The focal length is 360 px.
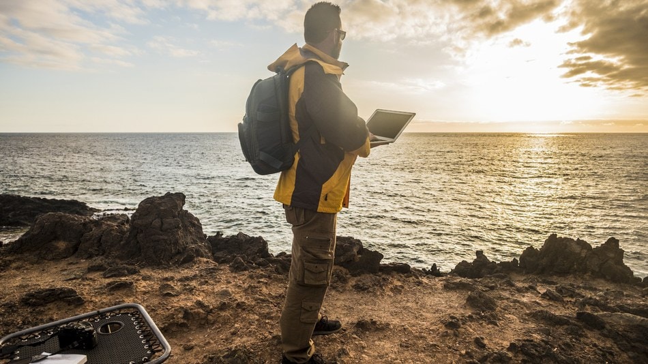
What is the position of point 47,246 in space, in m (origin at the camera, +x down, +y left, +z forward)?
(1.26, 5.40, 7.00)

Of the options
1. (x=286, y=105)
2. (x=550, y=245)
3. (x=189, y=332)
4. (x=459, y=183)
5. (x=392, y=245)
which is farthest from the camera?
(x=459, y=183)

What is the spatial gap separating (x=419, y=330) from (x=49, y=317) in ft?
14.4

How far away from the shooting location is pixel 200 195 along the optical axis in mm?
26938

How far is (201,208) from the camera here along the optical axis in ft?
71.5

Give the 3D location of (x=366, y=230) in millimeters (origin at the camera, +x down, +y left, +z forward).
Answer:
(2295, -2006, 16891)

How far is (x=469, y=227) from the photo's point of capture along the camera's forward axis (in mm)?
18172

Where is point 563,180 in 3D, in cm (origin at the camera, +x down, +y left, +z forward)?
(-19, -2611, 3909)

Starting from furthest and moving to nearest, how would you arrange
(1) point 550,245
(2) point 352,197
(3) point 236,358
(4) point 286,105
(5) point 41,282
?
(2) point 352,197 > (1) point 550,245 > (5) point 41,282 > (3) point 236,358 > (4) point 286,105

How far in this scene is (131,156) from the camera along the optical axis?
2844 inches

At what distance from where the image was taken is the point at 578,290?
5.55 meters

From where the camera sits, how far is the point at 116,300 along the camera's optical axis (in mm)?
4723

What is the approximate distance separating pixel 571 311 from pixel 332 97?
14.6 ft

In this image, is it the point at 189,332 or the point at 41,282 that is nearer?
the point at 189,332

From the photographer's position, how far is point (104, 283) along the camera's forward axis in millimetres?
5363

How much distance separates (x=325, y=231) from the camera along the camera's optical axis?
2842 millimetres

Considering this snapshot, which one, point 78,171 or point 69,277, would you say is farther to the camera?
point 78,171

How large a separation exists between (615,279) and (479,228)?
1208 cm

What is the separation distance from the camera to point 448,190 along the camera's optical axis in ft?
101

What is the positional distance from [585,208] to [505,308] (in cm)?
2368

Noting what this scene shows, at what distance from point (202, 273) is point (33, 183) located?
3402 centimetres

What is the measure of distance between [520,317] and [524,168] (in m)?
59.2
